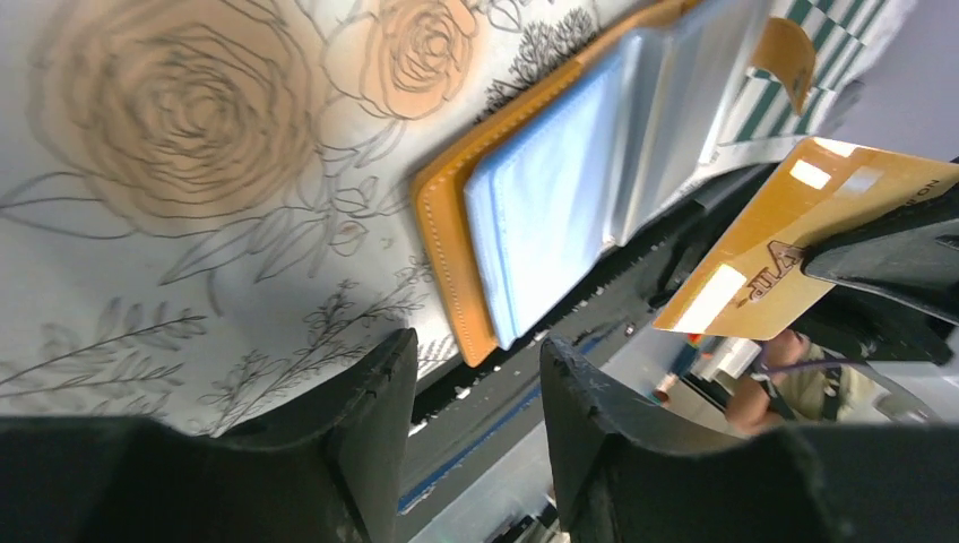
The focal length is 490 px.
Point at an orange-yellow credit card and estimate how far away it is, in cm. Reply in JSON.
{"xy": [837, 183], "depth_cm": 13.4}
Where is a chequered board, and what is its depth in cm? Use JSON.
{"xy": [837, 22], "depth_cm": 29.3}
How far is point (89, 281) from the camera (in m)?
0.074
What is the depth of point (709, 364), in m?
1.368
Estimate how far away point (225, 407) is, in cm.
11.3
